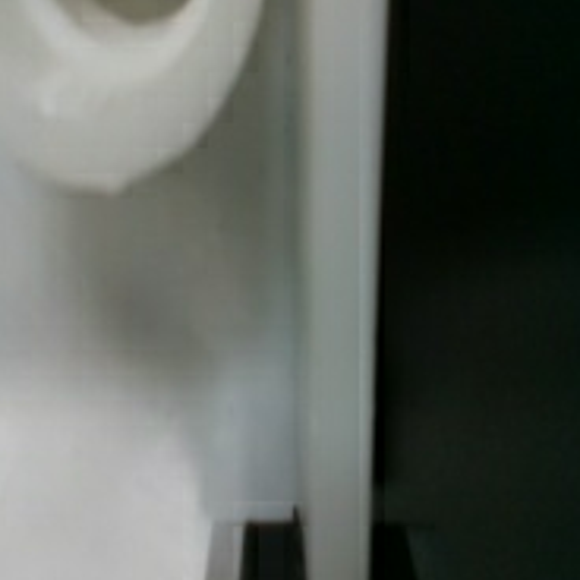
From where the picture was taken, the surface at (102, 483) is about 8.8 cm away.
Seen from the camera, the surface at (212, 137) lies at a depth of 7.4 cm.
The camera sees the surface at (455, 29) at a depth of 7.6 cm.
The picture puts the surface at (285, 282) at a depth of 6.8 cm.
Of the surface at (269, 241) and the surface at (187, 433), the camera is farther from the surface at (187, 433).
